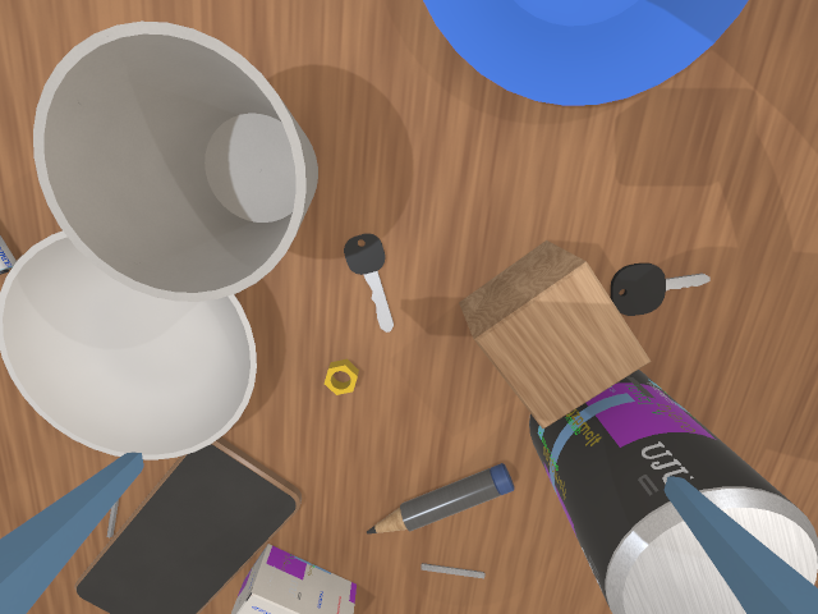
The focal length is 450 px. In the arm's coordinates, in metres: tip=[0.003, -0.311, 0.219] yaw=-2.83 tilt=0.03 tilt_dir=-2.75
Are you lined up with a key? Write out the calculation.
Key: at (368, 267)
Where the gripper would land: (402, 286)
Offset right in the picture ≈ -0.018 m
Offset up in the picture ≈ 0.010 m
Picture right, in the arm's axes = (cos(yaw), sin(yaw)) = (cos(-2.83), sin(-2.83)) = (-0.952, -0.307)
Picture up, in the arm's axes = (-sin(yaw), cos(yaw)) = (0.307, -0.952)
Move = offset right × picture right + offset up × picture up = -0.018 × (-0.952, -0.307) + 0.010 × (0.307, -0.952) = (0.020, -0.004) m
New position = tip + move = (0.003, -0.311) + (0.020, -0.004) = (0.023, -0.315) m
Length of the move = √(0.020² + (-0.004)²) = 0.02040 m
Lined up (within 0.02 m)? 0.02040 ≥ 0.02, so no
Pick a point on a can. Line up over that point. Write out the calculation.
Can: at (632, 508)
Where the gripper would land: (402, 286)
Offset right in the picture ≈ 0.082 m
Offset up in the picture ≈ -0.049 m
Picture right, in the arm's axes = (cos(yaw), sin(yaw)) = (cos(-2.83), sin(-2.83)) = (-0.952, -0.307)
Picture up, in the arm's axes = (-sin(yaw), cos(yaw)) = (0.307, -0.952)
Move = offset right × picture right + offset up × picture up = 0.082 × (-0.952, -0.307) + (-0.049) × (0.307, -0.952) = (-0.093, 0.021) m
New position = tip + move = (0.003, -0.311) + (-0.093, 0.021) = (-0.090, -0.290) m
Length of the move = √((-0.093)² + 0.021²) = 0.095 m
Lined up to begin with (within 0.02 m)? 0.095 ≥ 0.02, so no
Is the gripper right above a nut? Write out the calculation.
Nut: at (336, 384)
Where the gripper would land: (402, 286)
Offset right in the picture ≈ -0.034 m
Offset up in the picture ≈ -0.055 m
Picture right, in the arm's axes = (cos(yaw), sin(yaw)) = (cos(-2.83), sin(-2.83)) = (-0.952, -0.307)
Picture up, in the arm's axes = (-sin(yaw), cos(yaw)) = (0.307, -0.952)
Move = offset right × picture right + offset up × picture up = -0.034 × (-0.952, -0.307) + (-0.055) × (0.307, -0.952) = (0.015, 0.063) m
New position = tip + move = (0.003, -0.311) + (0.015, 0.063) = (0.018, -0.248) m
Length of the move = √(0.015² + 0.063²) = 0.065 m
Lined up (within 0.02 m)? 0.065 ≥ 0.02, so no
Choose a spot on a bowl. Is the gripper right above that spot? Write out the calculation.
Bowl: at (122, 356)
Where the gripper would land: (402, 286)
Offset right in the picture ≈ -0.147 m
Offset up in the picture ≈ -0.043 m
Picture right, in the arm's axes = (cos(yaw), sin(yaw)) = (cos(-2.83), sin(-2.83)) = (-0.952, -0.307)
Picture up, in the arm's axes = (-sin(yaw), cos(yaw)) = (0.307, -0.952)
Move = offset right × picture right + offset up × picture up = -0.147 × (-0.952, -0.307) + (-0.043) × (0.307, -0.952) = (0.127, 0.086) m
New position = tip + move = (0.003, -0.311) + (0.127, 0.086) = (0.130, -0.225) m
Length of the move = √(0.127² + 0.086²) = 0.153 m
Lined up (within 0.02 m)? 0.153 ≥ 0.02, so no
